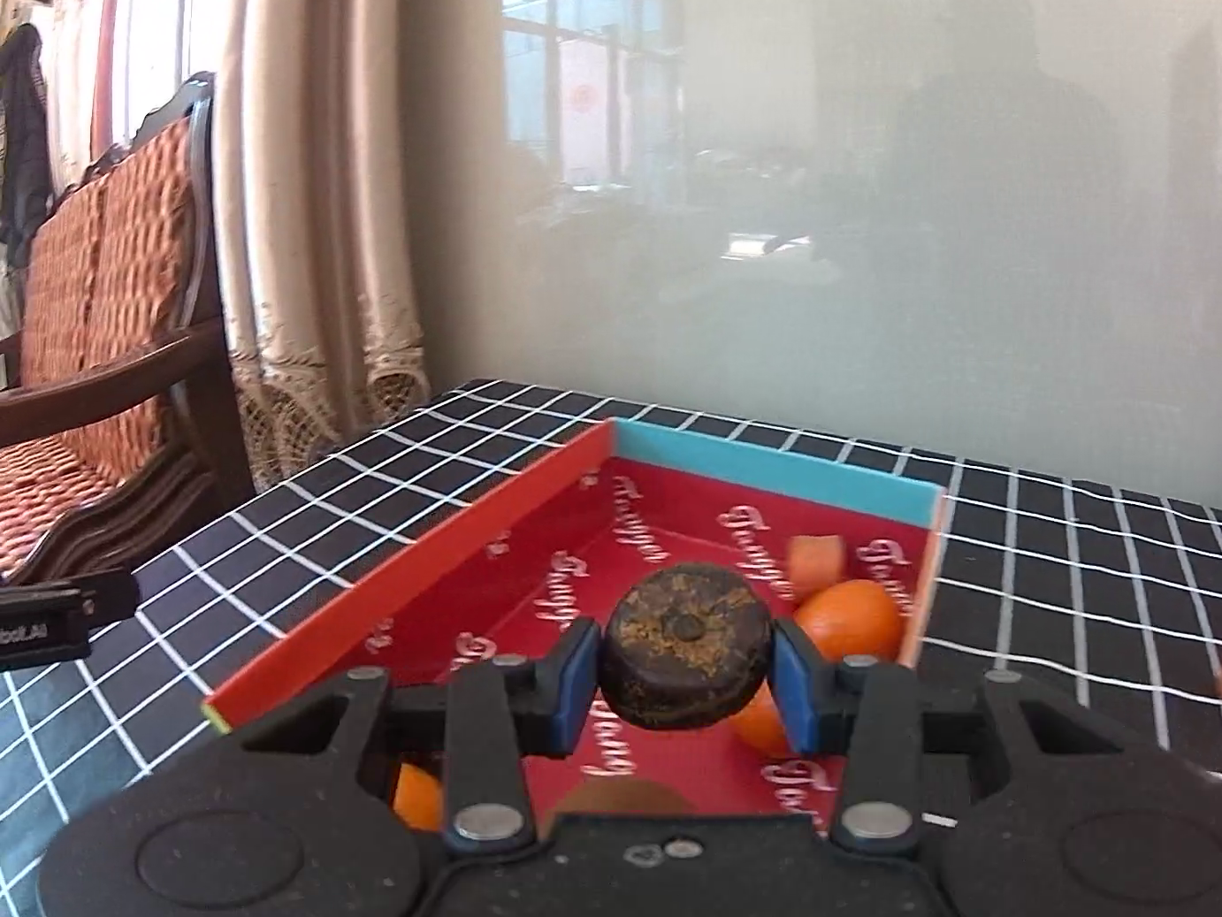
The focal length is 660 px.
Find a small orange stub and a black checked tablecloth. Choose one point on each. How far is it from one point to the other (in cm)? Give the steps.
Small orange stub: pixel (814, 561), depth ≈ 27.0 cm
Black checked tablecloth: pixel (1097, 547), depth ≈ 32.1 cm
Difference in the image plane ≈ 18.0 cm
Depth difference = 32.1 - 27.0 = 5.1 cm
Straight-line distance = √(difference in the image plane² + depth difference²) = √(18.0² + 5.1²) = 18.7 cm
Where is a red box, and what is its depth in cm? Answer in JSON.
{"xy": [408, 584], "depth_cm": 21.7}
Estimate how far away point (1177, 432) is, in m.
0.378
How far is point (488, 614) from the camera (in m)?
0.262
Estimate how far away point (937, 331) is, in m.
0.439
